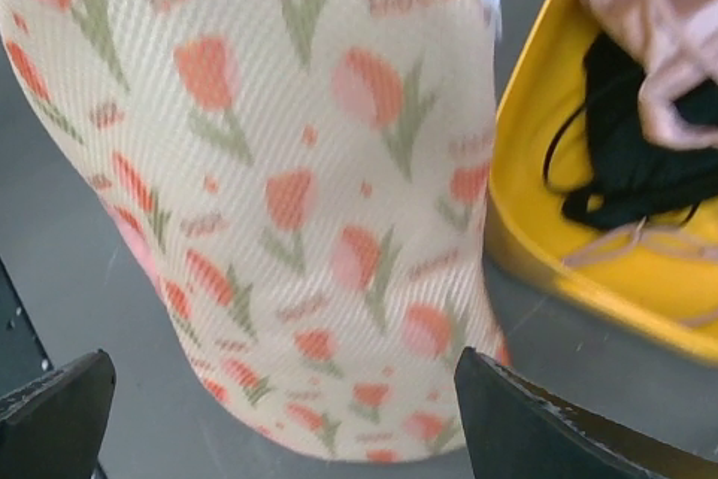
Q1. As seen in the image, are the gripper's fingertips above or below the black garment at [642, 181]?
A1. The gripper's fingertips appear below the black garment at [642, 181] in the image.

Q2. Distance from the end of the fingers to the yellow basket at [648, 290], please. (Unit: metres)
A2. Looks like 0.287 m.

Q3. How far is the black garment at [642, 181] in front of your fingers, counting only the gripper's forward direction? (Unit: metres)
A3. 0.178 m along the approach axis.

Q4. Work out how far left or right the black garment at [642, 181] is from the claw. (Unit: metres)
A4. It comes to 0.201 m to the right.

